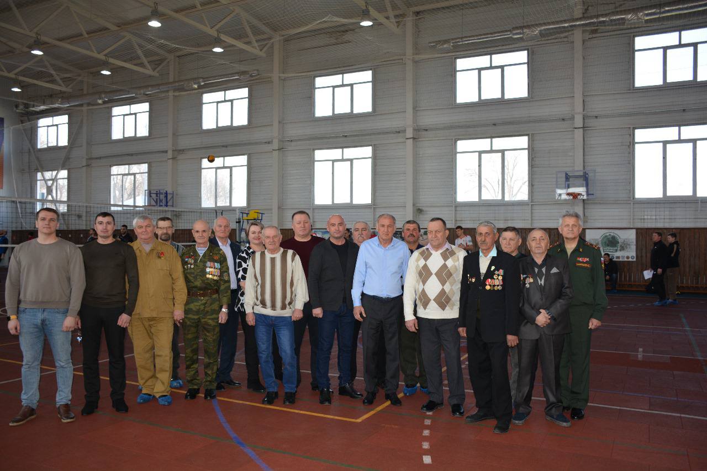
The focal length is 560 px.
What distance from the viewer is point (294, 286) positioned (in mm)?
5855

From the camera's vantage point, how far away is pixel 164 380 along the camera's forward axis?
5.74 metres

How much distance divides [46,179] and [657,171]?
26.2m

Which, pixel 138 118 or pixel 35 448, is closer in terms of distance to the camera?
pixel 35 448

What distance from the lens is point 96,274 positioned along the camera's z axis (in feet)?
17.4

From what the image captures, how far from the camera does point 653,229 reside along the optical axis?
16.8 meters

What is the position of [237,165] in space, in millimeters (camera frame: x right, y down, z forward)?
(-4570, -2748, 22266)

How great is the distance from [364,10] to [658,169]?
9836 millimetres

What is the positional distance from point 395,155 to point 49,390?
48.9 ft

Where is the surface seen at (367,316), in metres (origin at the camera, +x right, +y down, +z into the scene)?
(0.14, 0.83, 5.77)

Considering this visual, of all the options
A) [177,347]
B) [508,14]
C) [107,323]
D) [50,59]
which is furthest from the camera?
[50,59]

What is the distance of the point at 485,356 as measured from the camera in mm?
5105

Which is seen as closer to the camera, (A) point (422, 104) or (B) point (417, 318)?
(B) point (417, 318)

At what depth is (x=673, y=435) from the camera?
480 centimetres

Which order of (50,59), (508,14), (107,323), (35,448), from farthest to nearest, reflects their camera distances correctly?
(50,59)
(508,14)
(107,323)
(35,448)

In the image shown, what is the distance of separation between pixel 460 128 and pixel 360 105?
12.4ft

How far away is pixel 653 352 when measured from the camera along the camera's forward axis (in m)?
8.37

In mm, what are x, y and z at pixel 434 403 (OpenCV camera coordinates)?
(785, 1630, 5473)

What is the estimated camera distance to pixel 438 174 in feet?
62.2

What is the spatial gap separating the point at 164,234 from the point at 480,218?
1368 centimetres

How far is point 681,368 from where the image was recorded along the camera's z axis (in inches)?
288

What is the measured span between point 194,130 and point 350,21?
347 inches

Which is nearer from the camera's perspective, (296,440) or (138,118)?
(296,440)
